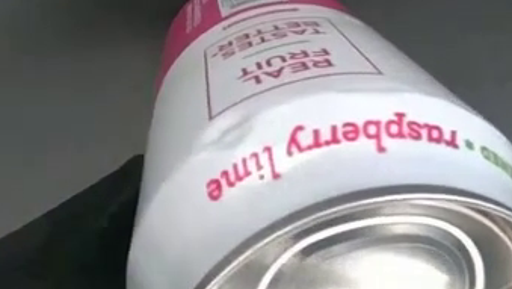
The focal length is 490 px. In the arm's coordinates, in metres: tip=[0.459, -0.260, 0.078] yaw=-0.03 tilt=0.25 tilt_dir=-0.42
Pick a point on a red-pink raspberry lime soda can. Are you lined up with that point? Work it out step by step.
Red-pink raspberry lime soda can: pixel (340, 238)
Going straight down, the gripper lands at: (314, 178)
Gap right in the picture ≈ -0.010 m (measured in the arm's xy plane; from this camera angle, the point appears right of the landing spot)
Gap up in the picture ≈ 0.021 m (measured in the arm's xy plane; from this camera angle, the point appears below the landing spot)
Picture right, in the arm's axes = (cos(yaw), sin(yaw)) = (cos(-0.03), sin(-0.03)) = (1.000, -0.030)
Picture up, in the arm's axes = (-sin(yaw), cos(yaw)) = (0.030, 1.000)
Move = gap right × picture right + gap up × picture up = -0.010 × (1.000, -0.030) + 0.021 × (0.030, 1.000) = (-0.009, 0.021) m
Goal = tip + move = (0.459, -0.260) + (-0.009, 0.021) = (0.450, -0.239) m
Distance to move = √((-0.009)² + 0.021²) = 0.023 m
Lined up (within 0.02 m)? 0.023 ≥ 0.02, so no
